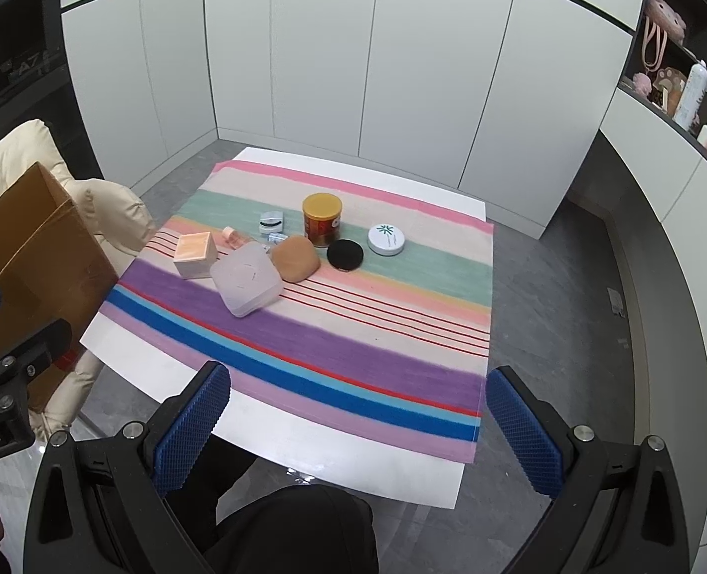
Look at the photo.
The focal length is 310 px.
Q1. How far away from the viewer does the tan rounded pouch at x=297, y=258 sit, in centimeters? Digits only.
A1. 41.7

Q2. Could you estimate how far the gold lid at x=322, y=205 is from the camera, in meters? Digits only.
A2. 0.426

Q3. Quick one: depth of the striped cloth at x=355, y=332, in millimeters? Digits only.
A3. 379

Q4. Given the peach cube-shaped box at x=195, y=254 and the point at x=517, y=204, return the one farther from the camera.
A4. point at x=517, y=204

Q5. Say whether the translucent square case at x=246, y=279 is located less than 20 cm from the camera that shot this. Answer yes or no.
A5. No.

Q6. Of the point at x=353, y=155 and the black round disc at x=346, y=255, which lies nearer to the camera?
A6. black round disc at x=346, y=255

